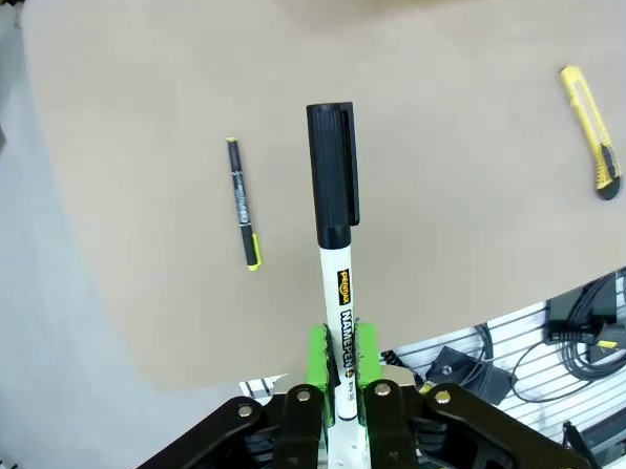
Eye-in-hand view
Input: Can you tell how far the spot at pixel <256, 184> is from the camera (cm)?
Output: 37.8 cm.
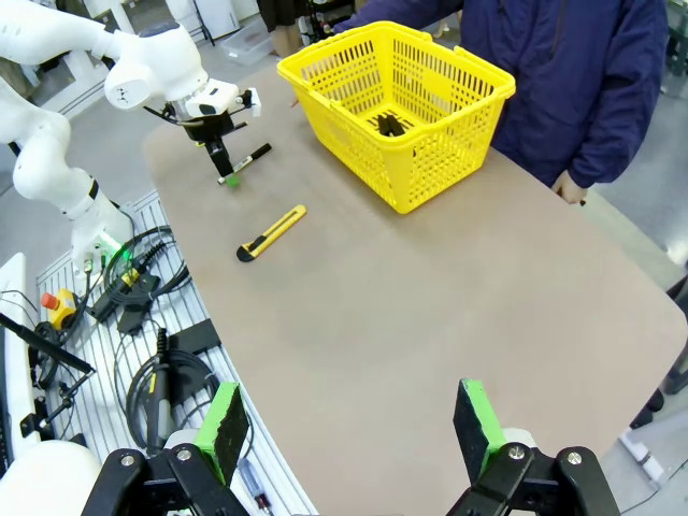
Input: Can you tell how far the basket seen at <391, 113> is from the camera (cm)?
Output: 75.6 cm.
